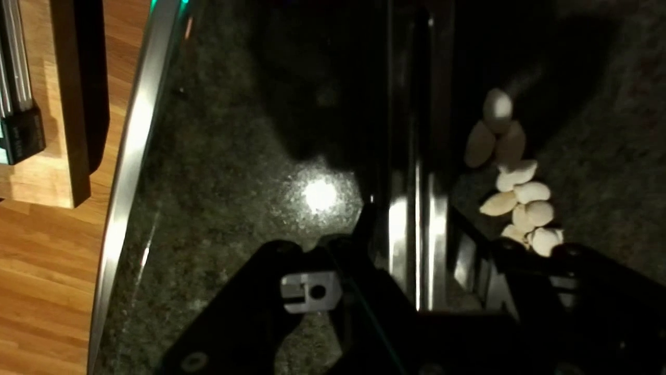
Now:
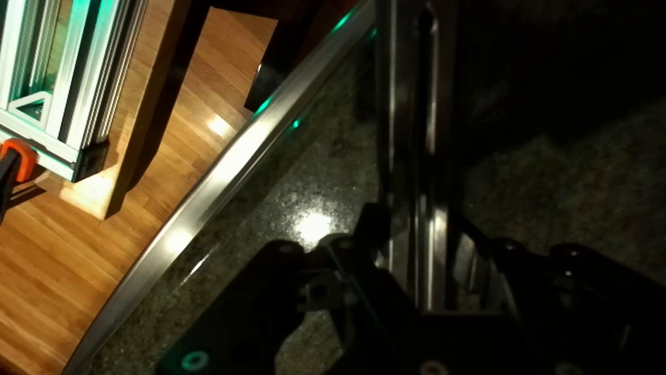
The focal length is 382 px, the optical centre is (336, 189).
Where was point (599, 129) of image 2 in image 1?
out of view
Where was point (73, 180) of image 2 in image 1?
[10, 162]
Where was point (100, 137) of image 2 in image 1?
[23, 102]
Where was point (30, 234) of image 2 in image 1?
[42, 294]
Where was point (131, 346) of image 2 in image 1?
[133, 302]
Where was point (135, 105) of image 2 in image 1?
[47, 47]
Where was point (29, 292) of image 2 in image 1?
[65, 351]
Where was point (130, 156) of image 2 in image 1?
[72, 119]
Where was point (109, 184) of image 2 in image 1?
[61, 162]
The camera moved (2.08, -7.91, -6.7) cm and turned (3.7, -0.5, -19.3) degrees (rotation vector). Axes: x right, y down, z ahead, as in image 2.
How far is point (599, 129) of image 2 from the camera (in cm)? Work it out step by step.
In image 1: out of view, so can't triangulate
Estimated depth ≈ 17.9 cm
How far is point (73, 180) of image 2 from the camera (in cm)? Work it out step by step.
In image 1: (10, 162)
Lens distortion: small
Without the rotation = (10, 162) rotated by (-3.7, 0.5, 19.3) degrees = (42, 83)
Parallax in y = 83 − 180 = -97 px
Pixels from centre = 83 − 189 = -106 px
Depth = (focal length × move down − pixels from centre × move ahead) ÷ parallax = (382 × (-7.91) − (-106) × (-6.7)) ÷ (-97) = (-3021.62 − 710.2) ÷ (-97) = -3731.82 ÷ (-97) = 38.5 cm
